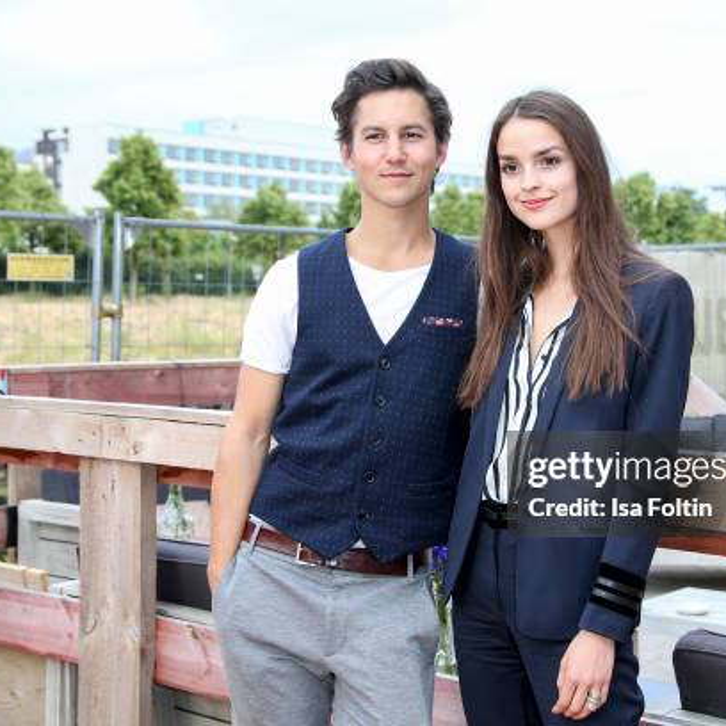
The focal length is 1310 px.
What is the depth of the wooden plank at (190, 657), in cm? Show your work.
Edges: (189, 621), (190, 693)
Actual size ≈ 15.2 cm
Apparent size = sqrt((190 - 189)^2 + (693 - 621)^2) = 72 px
Depth = focal length * actual size / apparent size = 1310 * 15.2 / 72 = 276.6 cm
